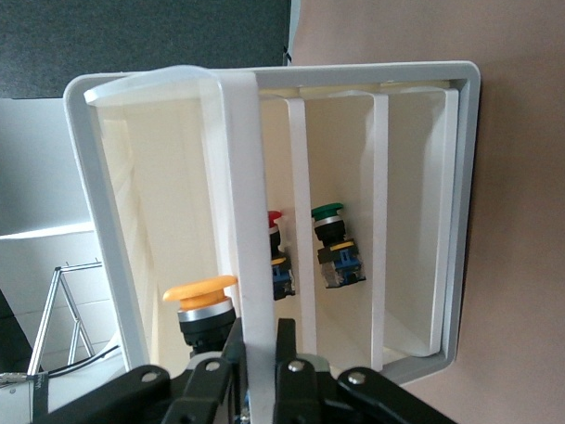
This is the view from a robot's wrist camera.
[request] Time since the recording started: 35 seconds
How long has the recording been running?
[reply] 35 seconds
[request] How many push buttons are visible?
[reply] Three
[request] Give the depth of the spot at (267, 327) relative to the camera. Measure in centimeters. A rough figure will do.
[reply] 14
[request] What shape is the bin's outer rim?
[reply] It is a rectangle with rounded corners.
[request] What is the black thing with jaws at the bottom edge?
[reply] A robot gripper
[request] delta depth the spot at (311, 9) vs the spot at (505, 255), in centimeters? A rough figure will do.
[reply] 28
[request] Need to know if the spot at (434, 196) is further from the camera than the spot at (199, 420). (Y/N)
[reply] Y.
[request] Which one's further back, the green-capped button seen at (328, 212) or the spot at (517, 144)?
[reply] green-capped button seen at (328, 212)
